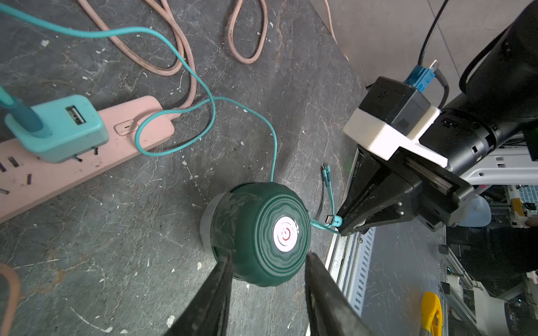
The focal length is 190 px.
alignment offset from the tool axis to the pink power strip located at column 87, row 162: Left: 6.0 inches, up: 0.6 inches.
forward gap from the fingertips along the tool axis to the pink power strip located at column 87, row 162: 3.0 inches.
the teal plug cube located at column 58, row 128 side relative to gripper (left/right): Left.
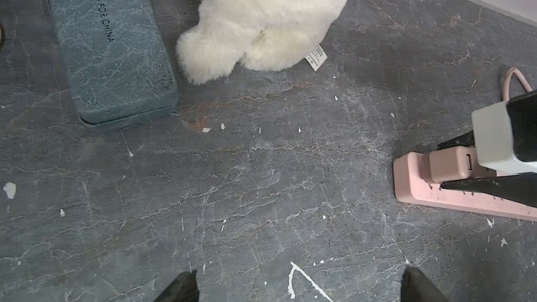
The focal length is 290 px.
alignment offset from the tool axis to the blue-grey case located at column 103, row 24: Left: 5.7 inches, up: 2.2 inches.
forward gap from the fingertips along the tool axis to the blue-grey case located at column 103, row 24: 6.3 inches.
the pink plug cube located at column 451, row 164 side relative to gripper (left/right): Right.
